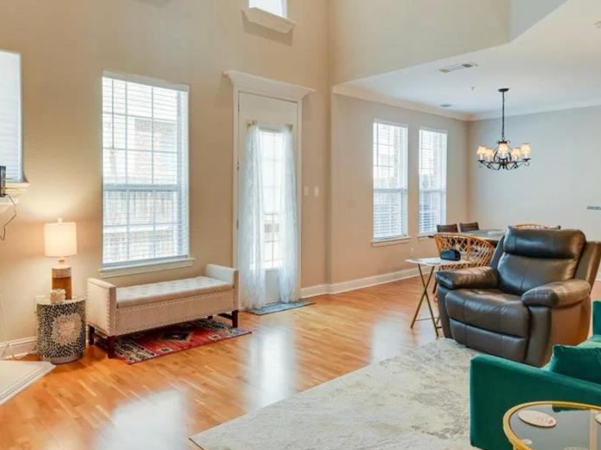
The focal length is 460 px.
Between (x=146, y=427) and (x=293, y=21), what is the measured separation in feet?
15.8

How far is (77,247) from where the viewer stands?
13.1 feet

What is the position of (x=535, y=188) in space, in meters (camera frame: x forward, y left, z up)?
(8.03, -3.97, 0.63)

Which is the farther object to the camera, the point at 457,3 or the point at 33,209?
the point at 457,3

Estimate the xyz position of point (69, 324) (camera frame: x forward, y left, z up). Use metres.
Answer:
(3.60, 1.87, -0.80)

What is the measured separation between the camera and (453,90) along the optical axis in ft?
21.5

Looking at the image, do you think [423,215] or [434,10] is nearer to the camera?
[434,10]

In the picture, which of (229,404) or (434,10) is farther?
(434,10)

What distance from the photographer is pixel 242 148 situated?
5189 mm

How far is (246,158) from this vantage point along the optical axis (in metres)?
5.22

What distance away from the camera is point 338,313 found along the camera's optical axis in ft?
17.4

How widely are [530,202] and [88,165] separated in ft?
23.4

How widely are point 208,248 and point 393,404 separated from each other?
271cm

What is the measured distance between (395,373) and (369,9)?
4.38 meters

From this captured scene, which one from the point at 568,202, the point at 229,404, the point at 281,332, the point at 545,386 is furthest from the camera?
the point at 568,202

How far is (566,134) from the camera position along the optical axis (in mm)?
7615

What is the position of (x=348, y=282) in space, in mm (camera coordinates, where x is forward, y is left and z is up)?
(6562, -666, -803)

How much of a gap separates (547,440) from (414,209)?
6196 mm

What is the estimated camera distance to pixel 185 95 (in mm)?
4672

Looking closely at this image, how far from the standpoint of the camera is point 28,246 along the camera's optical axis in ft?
12.1

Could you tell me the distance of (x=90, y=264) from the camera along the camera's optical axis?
409cm

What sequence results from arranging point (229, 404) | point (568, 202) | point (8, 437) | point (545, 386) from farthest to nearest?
point (568, 202) → point (229, 404) → point (8, 437) → point (545, 386)

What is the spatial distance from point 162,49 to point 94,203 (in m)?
1.70
